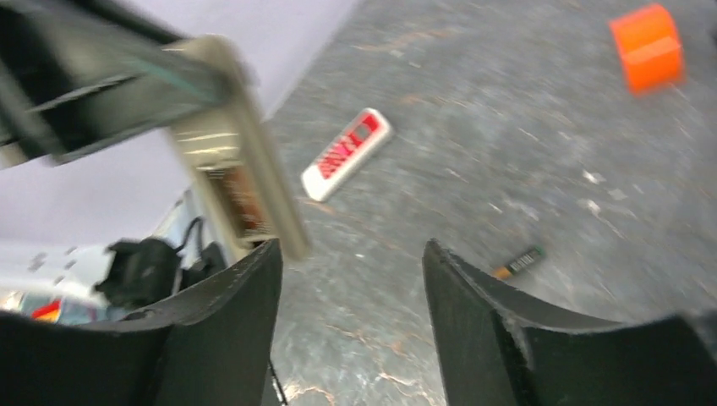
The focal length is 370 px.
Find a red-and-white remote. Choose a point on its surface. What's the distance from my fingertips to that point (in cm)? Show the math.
Where the fingertips would meet: pixel (352, 245), depth ≈ 15.0 cm
Red-and-white remote: pixel (367, 133), depth ≈ 44.6 cm
Forward = object depth - fingertip depth = 44.6 - 15.0 = 29.6 cm
Right of the fingertips ≈ 1.5 cm
Down from the fingertips ≈ -10.3 cm
Distance = √(forward² + right² + down²) = √(29.6² + 1.5² + (-10.3)²) = 31.4 cm
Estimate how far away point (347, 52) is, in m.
0.582
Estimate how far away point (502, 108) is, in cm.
36.1
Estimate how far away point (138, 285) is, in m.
0.408
